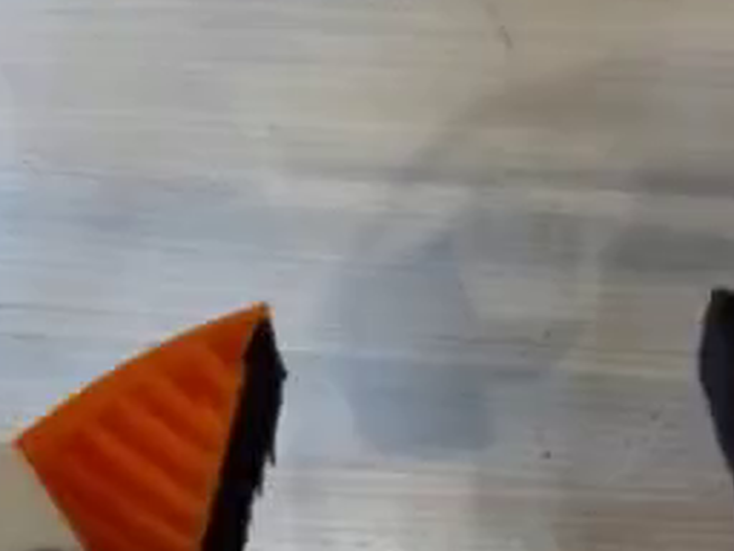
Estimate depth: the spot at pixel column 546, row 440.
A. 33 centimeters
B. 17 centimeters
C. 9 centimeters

A.

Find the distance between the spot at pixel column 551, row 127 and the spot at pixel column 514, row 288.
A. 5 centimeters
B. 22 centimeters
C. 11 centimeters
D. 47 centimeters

A.

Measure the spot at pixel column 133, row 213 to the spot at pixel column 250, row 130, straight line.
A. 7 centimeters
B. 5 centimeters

B.

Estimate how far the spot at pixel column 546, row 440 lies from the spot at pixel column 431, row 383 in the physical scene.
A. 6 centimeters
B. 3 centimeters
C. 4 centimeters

C.

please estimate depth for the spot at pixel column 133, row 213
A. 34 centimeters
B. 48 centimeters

A.

